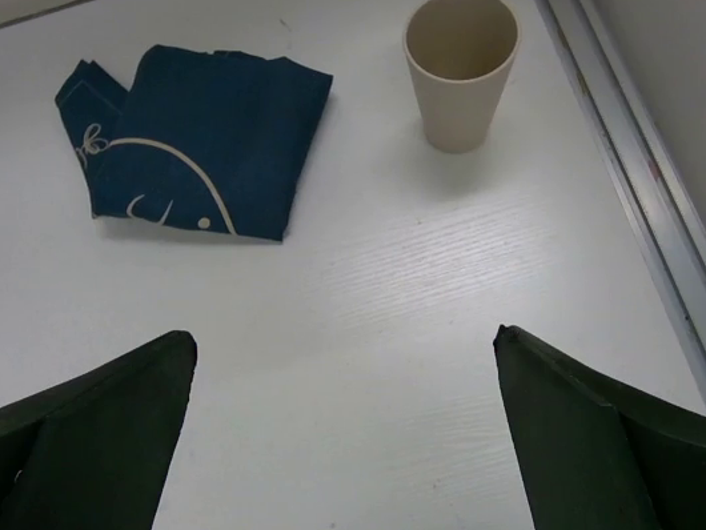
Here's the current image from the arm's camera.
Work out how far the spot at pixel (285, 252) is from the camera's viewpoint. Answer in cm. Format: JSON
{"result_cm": 49.5}

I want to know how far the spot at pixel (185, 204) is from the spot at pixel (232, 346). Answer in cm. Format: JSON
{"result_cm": 13.7}

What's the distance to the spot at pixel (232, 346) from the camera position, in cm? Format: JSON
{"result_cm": 47.5}

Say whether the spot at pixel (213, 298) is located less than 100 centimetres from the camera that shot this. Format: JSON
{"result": true}

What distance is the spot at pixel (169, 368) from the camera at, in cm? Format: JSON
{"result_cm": 13.1}

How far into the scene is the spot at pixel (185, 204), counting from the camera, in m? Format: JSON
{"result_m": 0.485}

